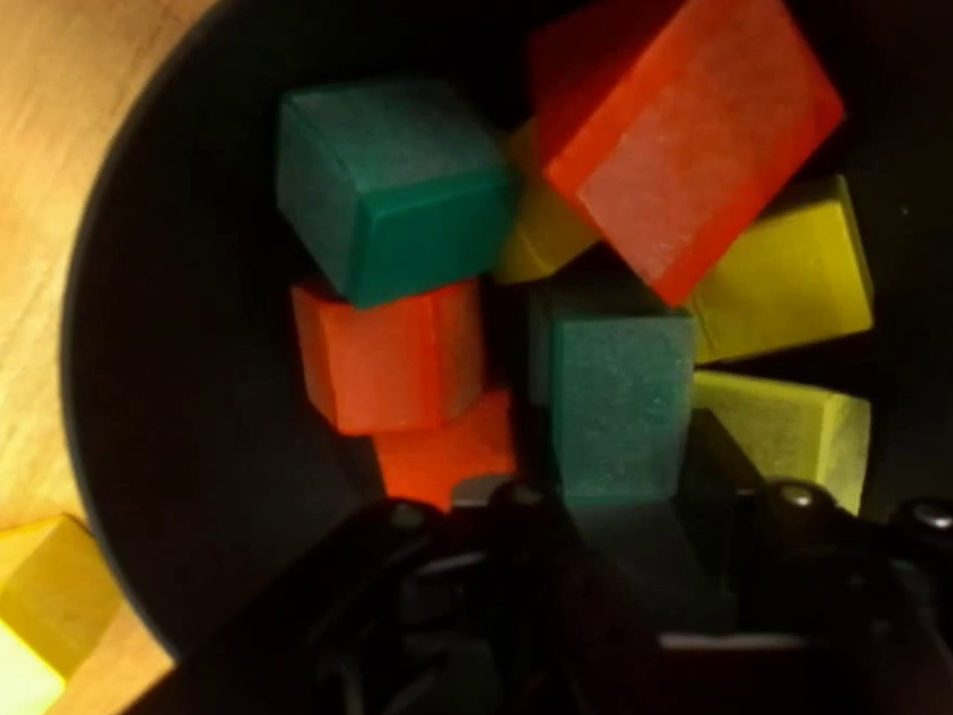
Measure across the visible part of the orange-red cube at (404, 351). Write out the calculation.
Actual size ~ 3.7 cm
Edge pixels: (302, 360), (482, 345)
Size in the image = sqrt((482 - 302)**2 + (360 - 345)**2) = 181 px
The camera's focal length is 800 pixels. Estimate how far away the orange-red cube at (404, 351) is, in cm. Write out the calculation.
Distance from the camera = focal length * actual size / size in the image = 800 * 3.7 / 181 = 16.4 cm
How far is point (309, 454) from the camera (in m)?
0.19
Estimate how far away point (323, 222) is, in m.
0.14
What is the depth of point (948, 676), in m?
0.08
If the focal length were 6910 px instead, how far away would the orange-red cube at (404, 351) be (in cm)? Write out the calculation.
Distance from the camera = focal length * actual size / size in the image = 6910 * 3.7 / 181 = 141.3 cm
